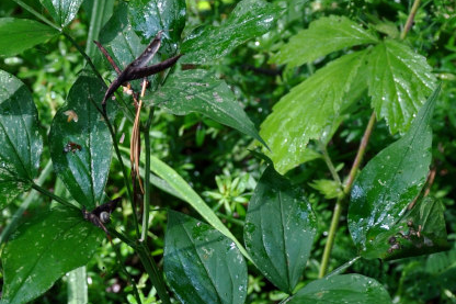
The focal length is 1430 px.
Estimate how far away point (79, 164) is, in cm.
45.9
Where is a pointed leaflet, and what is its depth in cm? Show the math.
Location: (390, 188)
Edges: (360, 251), (436, 91)
Apparent span = √((436 - 360)² + (251 - 91)²) = 177 px
Real span ≈ 6.0 cm
Distance from the camera = focal length × real span / apparent span = 1430 × 6.0 / 177 = 48.5 cm
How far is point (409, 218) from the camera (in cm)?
49.1
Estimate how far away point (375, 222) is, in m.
0.49
